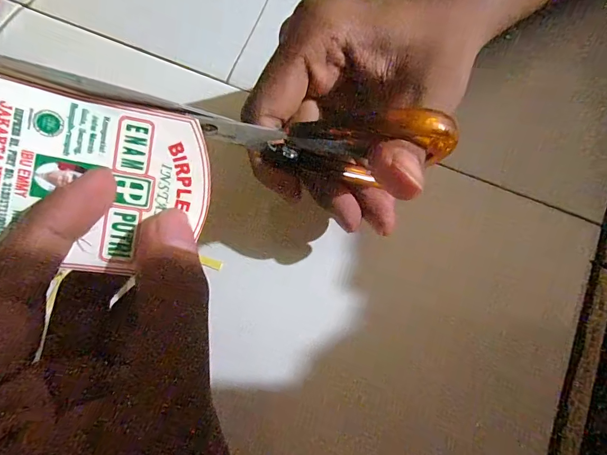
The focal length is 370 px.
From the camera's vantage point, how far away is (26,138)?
10.9 centimetres

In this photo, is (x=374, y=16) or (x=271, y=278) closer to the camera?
(x=374, y=16)

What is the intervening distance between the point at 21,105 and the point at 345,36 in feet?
0.378

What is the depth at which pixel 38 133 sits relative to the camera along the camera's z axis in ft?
0.364

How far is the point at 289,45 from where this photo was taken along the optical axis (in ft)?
0.488

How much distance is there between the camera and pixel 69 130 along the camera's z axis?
0.378 feet

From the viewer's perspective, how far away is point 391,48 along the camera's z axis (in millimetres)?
153

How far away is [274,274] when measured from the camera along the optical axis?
0.198m

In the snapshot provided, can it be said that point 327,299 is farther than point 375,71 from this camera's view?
Yes

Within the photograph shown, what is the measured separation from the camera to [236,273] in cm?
19.8

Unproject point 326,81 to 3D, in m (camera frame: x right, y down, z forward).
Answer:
(0.010, -0.061, 0.158)

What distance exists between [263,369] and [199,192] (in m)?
0.097

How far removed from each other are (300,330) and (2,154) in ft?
0.457

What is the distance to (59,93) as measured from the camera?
11.3 centimetres

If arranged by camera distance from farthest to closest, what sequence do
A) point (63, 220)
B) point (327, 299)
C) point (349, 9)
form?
point (327, 299), point (349, 9), point (63, 220)

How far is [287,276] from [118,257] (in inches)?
3.73

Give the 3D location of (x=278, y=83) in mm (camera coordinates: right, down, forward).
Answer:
(-10, -58, 151)

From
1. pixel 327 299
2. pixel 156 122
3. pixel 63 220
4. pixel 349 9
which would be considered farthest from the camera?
pixel 327 299

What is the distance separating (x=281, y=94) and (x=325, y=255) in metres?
0.087

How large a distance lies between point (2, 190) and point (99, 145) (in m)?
0.030

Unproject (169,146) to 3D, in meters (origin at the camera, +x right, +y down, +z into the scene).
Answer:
(-0.046, -0.027, 0.126)

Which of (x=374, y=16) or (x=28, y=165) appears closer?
(x=28, y=165)

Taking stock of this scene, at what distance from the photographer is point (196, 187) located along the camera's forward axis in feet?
0.423
